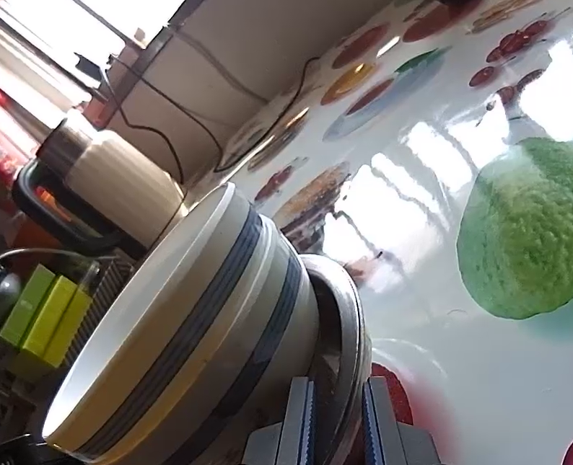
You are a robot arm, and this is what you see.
Which is closer to the camera if you compare the bowls near [187, 349] and the spot at [444, 332]?

the bowls near [187, 349]

Depth reading at the kettle near [110, 183], in inches?

22.6 inches

Please compute the straight-line distance between the spot at [12, 112] and the bowls near [187, 349]. Report lengths in inches.

37.3 inches

what is distance between the kettle near [110, 183] and the spot at [444, 332]
Report lengths in inches.

20.9 inches

